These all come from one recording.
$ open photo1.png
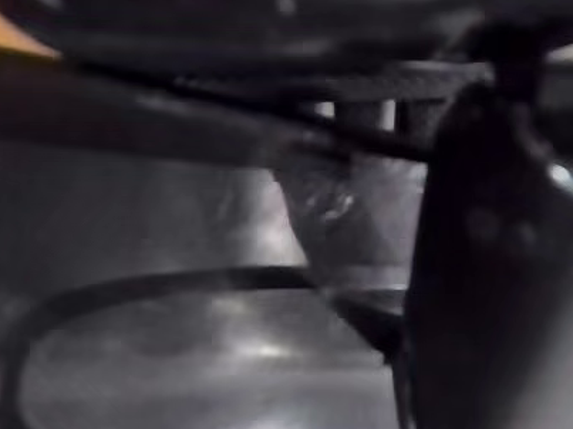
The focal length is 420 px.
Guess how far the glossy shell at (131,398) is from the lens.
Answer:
around 11.1 centimeters
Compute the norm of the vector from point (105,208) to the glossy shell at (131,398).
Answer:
around 5.0 centimeters
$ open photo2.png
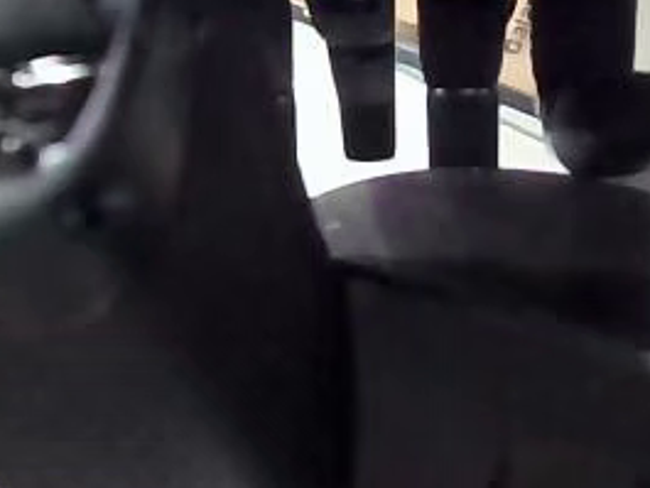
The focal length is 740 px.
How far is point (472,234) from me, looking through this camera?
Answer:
around 8.7 centimeters
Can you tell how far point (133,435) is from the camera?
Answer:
around 6.4 centimeters
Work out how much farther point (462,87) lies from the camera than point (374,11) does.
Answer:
around 2.8 centimeters
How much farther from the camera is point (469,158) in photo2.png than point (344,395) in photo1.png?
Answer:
2.2 centimeters
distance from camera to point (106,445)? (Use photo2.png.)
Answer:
around 6.5 centimeters
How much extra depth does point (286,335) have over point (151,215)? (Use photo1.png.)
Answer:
around 3.2 centimeters
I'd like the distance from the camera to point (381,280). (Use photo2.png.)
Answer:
around 7.7 centimeters
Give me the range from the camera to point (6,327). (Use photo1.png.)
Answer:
around 10.1 centimeters
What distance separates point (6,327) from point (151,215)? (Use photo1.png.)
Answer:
around 4.2 centimeters
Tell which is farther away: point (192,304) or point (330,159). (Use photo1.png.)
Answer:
point (192,304)
